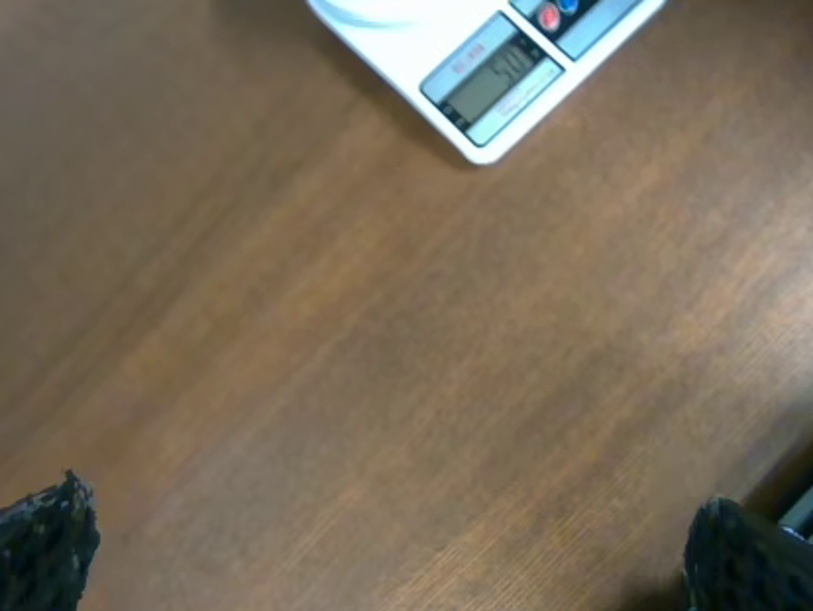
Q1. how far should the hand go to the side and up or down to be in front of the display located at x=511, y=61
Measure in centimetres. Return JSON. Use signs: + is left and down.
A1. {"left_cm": -6.4, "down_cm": -3.5}

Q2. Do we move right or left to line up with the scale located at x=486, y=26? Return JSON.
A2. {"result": "right"}

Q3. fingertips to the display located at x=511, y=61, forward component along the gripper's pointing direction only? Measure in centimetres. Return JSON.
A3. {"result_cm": 32.3}

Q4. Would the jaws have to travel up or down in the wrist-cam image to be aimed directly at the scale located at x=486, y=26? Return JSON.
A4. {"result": "up"}

